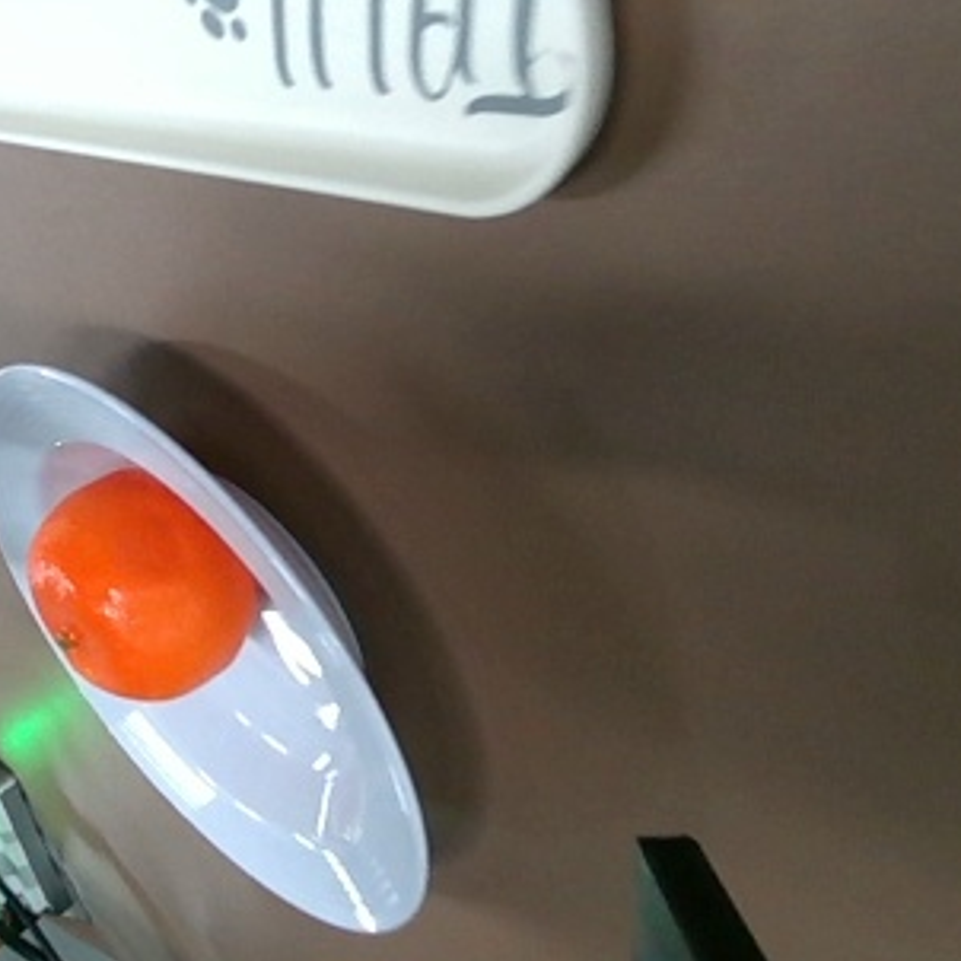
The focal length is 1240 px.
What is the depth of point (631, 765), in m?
0.309
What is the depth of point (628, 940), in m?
0.355
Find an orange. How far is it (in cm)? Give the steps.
Pixel: (144, 603)
Edge pixels: (54, 509), (218, 673)
Apparent size = √((218 − 54)² + (673 − 509)²) = 232 px
Actual size ≈ 7.2 cm
Depth = focal length × actual size / apparent size = 1240 × 7.2 / 232 = 38.5 cm
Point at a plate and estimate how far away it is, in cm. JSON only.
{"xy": [278, 755], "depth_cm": 43.6}
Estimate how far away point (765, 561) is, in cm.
24.1
